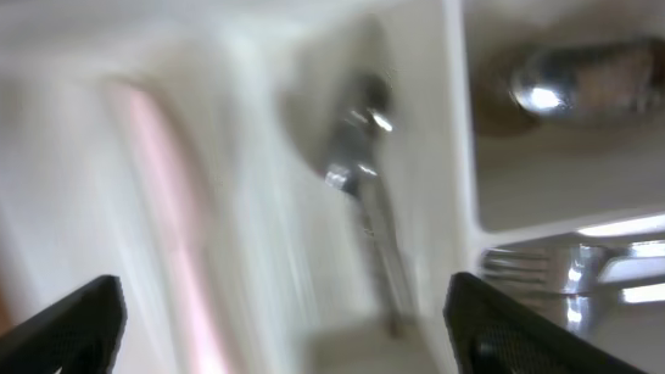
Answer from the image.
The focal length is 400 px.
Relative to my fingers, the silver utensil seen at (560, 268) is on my right.
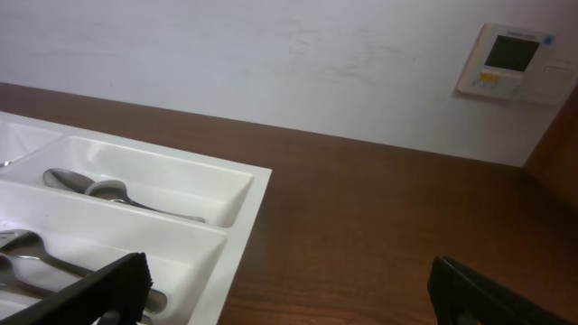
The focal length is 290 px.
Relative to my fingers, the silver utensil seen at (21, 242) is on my left.
